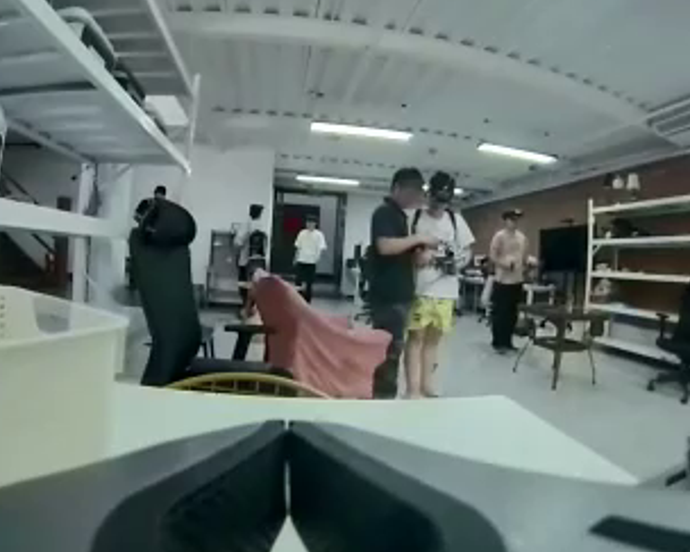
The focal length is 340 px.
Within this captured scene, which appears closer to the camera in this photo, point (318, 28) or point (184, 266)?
point (184, 266)

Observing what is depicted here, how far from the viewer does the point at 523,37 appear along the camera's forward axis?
7.888ft

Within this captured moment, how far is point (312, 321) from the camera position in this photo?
163.7 centimetres

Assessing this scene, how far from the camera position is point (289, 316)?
5.277 feet

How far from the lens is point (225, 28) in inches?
86.13

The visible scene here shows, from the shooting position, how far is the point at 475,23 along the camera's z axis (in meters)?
2.318

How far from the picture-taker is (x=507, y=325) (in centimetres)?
397.1

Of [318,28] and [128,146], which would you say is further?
[318,28]

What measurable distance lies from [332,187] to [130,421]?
492.8 centimetres

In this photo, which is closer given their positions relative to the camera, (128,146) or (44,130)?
(44,130)

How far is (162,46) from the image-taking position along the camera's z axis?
1155mm

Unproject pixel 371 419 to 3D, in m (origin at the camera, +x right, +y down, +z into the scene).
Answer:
(0.039, 0.195, 0.455)

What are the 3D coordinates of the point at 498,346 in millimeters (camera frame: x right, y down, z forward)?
(1872, 859, 4080)

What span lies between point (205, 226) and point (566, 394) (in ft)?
16.024

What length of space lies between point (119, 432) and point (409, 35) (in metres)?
3.203

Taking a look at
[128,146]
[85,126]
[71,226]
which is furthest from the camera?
[128,146]

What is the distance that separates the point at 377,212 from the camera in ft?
6.888

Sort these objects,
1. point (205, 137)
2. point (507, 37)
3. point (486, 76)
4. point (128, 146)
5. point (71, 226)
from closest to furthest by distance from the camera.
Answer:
point (71, 226)
point (128, 146)
point (507, 37)
point (486, 76)
point (205, 137)

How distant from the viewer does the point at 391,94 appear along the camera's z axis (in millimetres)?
3614

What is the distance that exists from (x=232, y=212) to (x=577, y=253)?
17.332ft

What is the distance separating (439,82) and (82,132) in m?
3.355

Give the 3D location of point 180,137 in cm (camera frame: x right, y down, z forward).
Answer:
(-256.8, -221.1, 476.0)

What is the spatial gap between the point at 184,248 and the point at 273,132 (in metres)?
3.651
